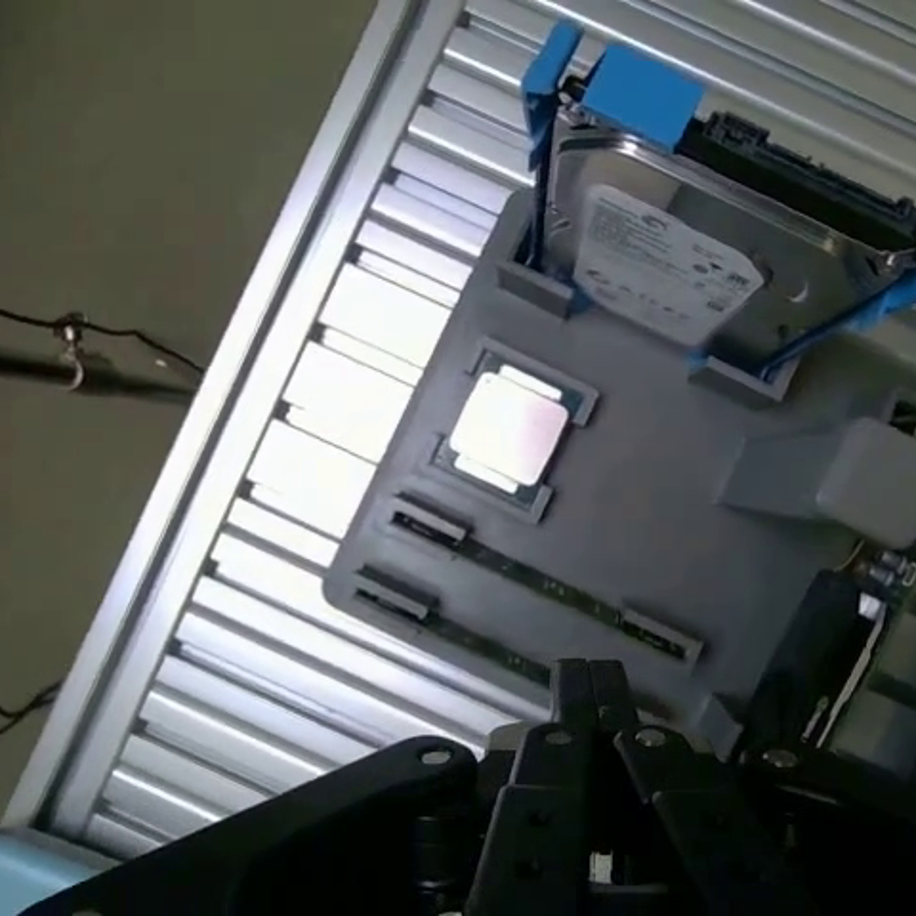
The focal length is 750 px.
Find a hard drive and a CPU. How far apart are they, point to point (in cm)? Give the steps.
Hard drive: at (676, 249), depth: about 23.4 cm
CPU: at (506, 432), depth: about 32.2 cm
Difference across the image: about 7.7 cm
Depth difference = 32.2 - 23.4 = 8.8 cm
Total distance = sqrt(difference across the image^2 + depth difference^2) = sqrt(7.7^2 + 8.8^2) = 11.7 cm
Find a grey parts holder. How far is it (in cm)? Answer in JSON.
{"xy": [684, 552], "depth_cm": 33.4}
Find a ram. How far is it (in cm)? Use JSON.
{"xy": [535, 581], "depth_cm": 33.2}
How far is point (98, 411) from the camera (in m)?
1.219
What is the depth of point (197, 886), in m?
0.075
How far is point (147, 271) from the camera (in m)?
1.237
